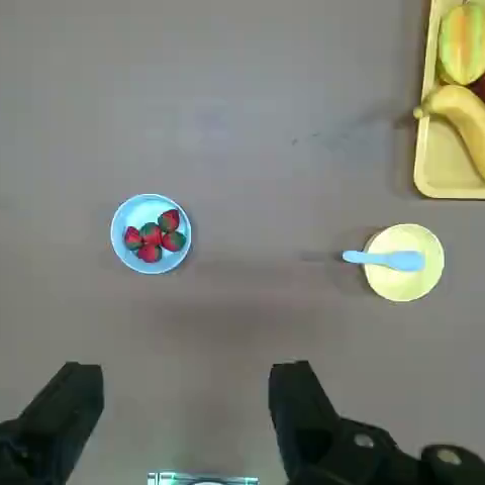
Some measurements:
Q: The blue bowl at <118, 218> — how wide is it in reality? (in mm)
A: About 121 mm
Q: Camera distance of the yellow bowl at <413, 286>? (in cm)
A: About 59.9 cm
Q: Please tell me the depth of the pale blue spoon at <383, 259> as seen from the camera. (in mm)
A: About 586 mm
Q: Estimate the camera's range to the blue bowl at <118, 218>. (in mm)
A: About 585 mm
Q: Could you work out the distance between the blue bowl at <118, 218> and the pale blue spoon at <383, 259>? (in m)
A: About 0.402 m
